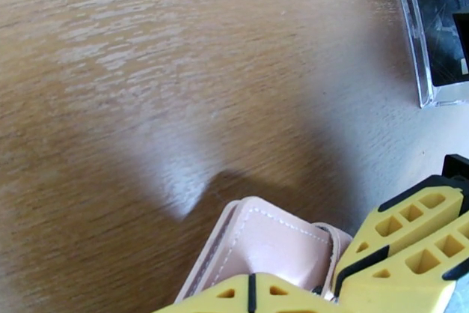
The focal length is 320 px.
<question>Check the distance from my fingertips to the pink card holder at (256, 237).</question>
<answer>14 mm.</answer>
